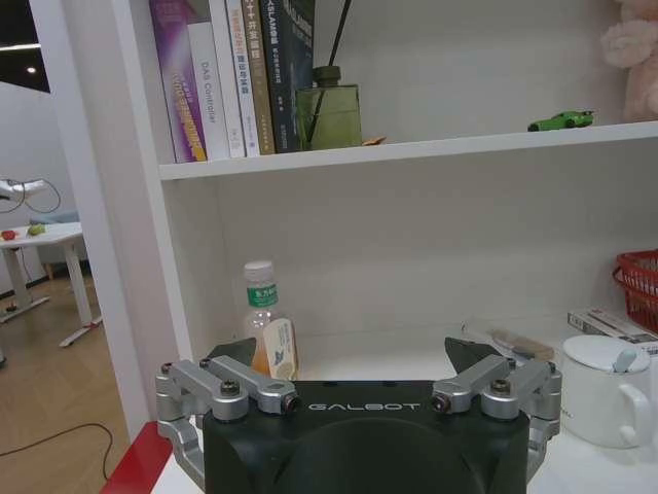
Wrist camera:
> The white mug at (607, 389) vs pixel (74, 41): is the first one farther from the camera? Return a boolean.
false
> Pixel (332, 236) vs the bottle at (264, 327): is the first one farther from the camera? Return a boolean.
true
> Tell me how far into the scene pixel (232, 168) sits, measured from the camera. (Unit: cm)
approx. 48.7 cm
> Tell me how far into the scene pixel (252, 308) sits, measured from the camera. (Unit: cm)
approx. 55.8 cm
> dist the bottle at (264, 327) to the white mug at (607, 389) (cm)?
approx. 40.4 cm
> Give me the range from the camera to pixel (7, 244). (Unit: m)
approx. 2.731 m
